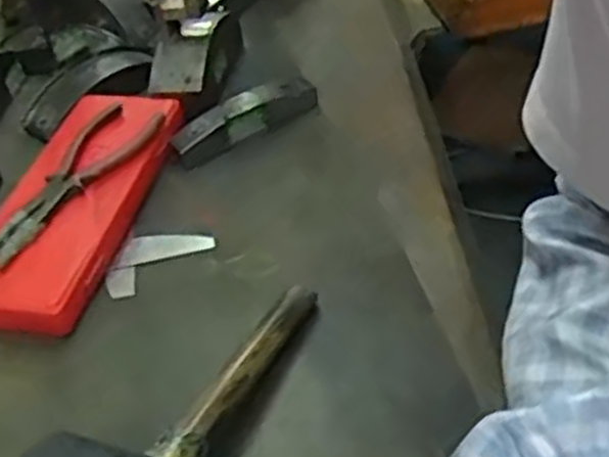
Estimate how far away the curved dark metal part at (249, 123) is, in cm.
71.6
